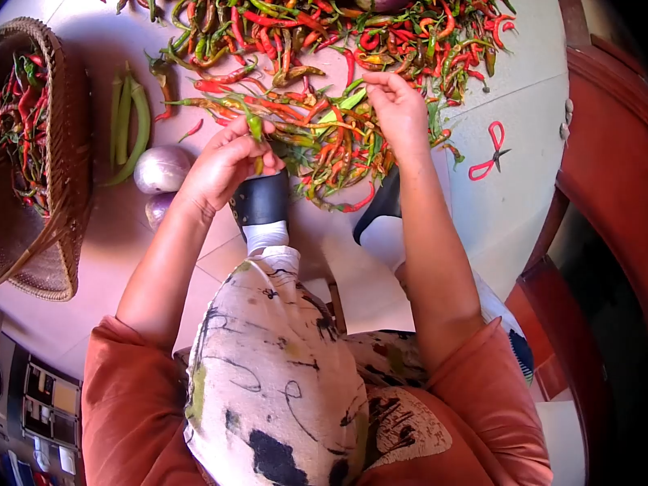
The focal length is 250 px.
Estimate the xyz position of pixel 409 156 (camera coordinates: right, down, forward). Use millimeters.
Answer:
(98, -97, 260)

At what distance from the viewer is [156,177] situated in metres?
0.280

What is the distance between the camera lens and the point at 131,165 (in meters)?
0.285

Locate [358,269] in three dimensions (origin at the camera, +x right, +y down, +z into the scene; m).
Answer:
(0.311, 0.233, 2.214)

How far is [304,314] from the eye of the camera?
0.189 metres

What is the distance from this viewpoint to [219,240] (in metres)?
0.478

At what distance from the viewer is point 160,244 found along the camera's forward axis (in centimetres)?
22.8

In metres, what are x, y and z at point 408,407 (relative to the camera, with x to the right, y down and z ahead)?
(0.076, 0.142, 0.173)

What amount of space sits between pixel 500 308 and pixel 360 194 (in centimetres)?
36.0

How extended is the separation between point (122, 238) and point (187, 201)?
1.037 ft

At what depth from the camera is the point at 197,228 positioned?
0.838ft

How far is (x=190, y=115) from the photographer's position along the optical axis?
0.964ft

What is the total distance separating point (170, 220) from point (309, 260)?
490mm

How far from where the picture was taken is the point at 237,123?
0.256 metres

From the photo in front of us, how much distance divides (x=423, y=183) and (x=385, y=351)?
0.898 ft

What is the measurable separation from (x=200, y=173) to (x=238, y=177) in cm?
6.5

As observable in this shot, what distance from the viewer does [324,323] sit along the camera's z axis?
0.193 meters
